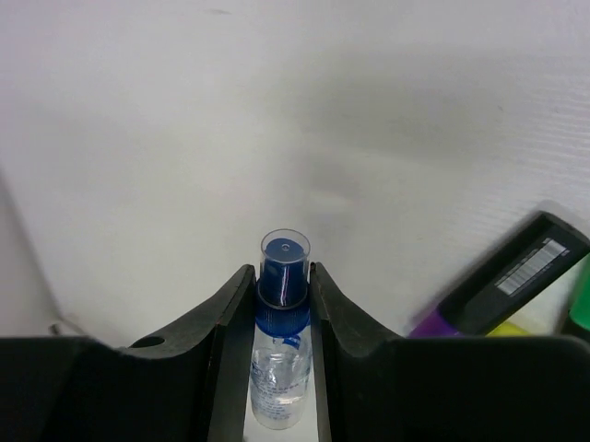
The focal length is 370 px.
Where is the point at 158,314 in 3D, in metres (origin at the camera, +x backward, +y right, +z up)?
(-0.396, -0.151, -0.099)

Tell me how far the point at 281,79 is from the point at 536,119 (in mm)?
119

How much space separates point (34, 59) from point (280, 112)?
9.70 inches

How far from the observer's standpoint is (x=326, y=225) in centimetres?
21.8

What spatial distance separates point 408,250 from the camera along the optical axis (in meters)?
0.197

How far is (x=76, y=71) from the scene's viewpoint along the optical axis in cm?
28.0

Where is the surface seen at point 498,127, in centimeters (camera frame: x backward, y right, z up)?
(-14.9, 8.3, 4.0)

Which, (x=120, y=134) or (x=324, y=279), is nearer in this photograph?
(x=324, y=279)

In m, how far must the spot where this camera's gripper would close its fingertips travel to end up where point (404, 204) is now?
0.076

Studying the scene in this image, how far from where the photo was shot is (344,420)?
6.2 cm

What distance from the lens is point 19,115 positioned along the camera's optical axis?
1.178ft

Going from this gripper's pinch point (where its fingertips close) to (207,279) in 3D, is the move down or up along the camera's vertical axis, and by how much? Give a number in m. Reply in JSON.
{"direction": "down", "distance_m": 0.029}

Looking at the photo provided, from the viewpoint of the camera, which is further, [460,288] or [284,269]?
[460,288]

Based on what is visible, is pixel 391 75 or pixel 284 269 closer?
pixel 284 269

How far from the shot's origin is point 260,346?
145 mm

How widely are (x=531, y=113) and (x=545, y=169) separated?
2.4 centimetres

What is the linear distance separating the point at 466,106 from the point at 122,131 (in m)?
0.247

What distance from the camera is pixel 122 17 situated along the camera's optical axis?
230 millimetres

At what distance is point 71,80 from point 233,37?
0.572ft

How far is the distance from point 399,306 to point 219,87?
0.550 ft

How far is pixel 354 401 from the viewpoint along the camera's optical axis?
0.178ft

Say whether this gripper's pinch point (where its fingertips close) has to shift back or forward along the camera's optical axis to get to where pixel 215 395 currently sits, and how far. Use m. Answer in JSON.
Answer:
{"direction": "back", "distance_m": 0.079}

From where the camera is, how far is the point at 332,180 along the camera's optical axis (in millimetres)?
202

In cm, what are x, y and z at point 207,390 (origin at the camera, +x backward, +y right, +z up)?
(-6.6, -1.6, -3.1)

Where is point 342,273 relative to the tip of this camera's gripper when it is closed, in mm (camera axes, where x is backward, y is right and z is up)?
(-80, 34, -12)

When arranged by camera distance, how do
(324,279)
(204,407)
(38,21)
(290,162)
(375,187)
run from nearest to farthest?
(204,407)
(324,279)
(375,187)
(290,162)
(38,21)

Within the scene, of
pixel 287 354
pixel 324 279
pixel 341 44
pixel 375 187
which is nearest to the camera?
pixel 324 279
